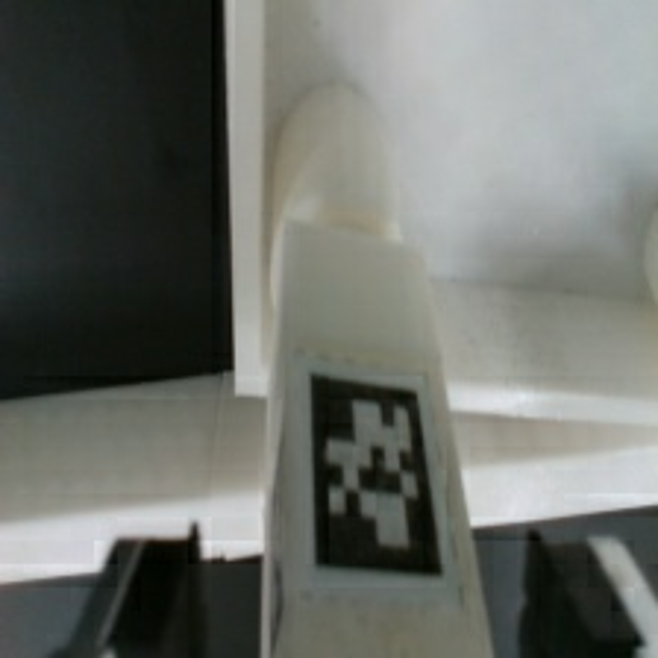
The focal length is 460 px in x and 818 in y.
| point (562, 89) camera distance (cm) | 12.3 |
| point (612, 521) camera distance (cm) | 22.1 |
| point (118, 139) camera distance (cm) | 12.7 |
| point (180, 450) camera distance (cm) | 15.4 |
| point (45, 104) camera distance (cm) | 12.2 |
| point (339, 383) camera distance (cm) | 8.0 |
